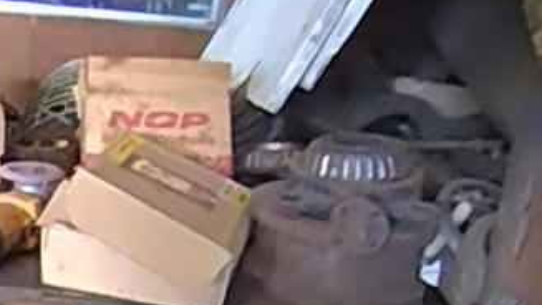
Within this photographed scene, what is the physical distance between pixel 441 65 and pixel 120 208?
98.7 centimetres

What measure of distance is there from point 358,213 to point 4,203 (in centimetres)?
42.8

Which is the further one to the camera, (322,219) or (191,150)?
(191,150)

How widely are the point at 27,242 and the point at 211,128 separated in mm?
341

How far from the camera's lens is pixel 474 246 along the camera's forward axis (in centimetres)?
126.9

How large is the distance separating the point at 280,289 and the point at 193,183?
6.69 inches

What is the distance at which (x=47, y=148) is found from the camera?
5.189 feet

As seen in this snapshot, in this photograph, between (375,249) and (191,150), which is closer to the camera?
(375,249)

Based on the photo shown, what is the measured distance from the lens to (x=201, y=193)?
119.2cm

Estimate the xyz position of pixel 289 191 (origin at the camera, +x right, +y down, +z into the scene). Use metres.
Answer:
(0.021, 0.047, 1.188)

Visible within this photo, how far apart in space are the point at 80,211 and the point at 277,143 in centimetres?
45.8

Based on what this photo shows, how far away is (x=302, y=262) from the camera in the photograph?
115.9cm

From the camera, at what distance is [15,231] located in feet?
3.753

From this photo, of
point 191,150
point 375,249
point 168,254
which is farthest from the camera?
point 191,150

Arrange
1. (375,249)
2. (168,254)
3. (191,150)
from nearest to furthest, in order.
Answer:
(168,254) → (375,249) → (191,150)

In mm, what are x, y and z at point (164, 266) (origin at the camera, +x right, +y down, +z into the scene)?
(-110, 118, 1000)

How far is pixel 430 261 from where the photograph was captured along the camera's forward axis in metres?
1.255

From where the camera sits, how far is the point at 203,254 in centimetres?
102.5

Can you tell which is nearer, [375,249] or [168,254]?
[168,254]

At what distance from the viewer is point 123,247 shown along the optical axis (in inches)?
39.28

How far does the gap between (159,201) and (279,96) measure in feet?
1.399

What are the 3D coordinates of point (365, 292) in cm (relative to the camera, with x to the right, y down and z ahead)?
(11.1, 16.6, 116.6)

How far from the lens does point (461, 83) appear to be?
1840 mm
